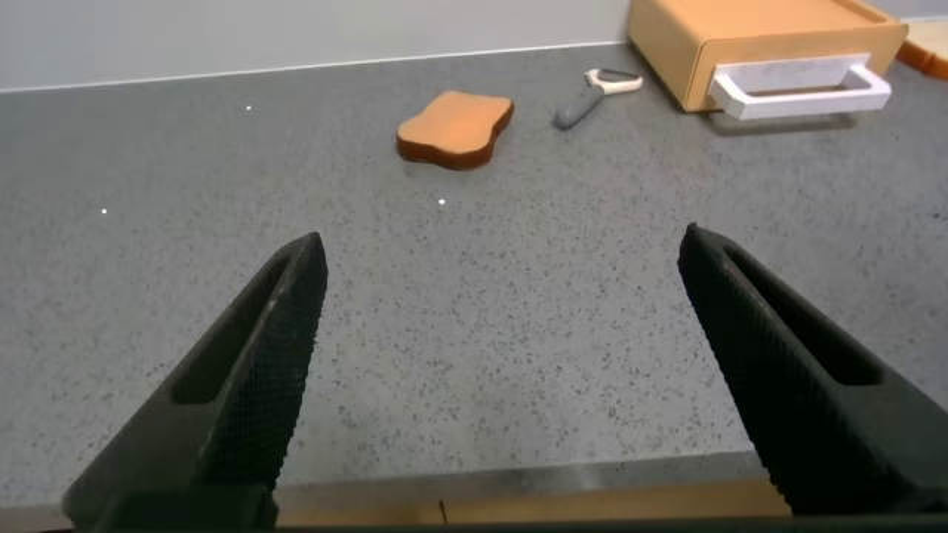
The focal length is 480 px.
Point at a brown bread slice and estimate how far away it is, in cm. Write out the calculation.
Position in the image: (446, 135)
Edge pixels: (401, 123), (497, 135)
Apparent size = √((497 - 401)² + (135 - 123)²) = 97 px
Physical size ≈ 9.6 cm
Depth = focal length · physical size / apparent size = 480 · 9.6 / 97 = 47.5 cm
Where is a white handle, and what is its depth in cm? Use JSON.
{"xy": [834, 71], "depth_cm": 46.8}
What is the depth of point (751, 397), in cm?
9.1
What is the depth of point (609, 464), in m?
0.257
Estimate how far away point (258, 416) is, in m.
0.080
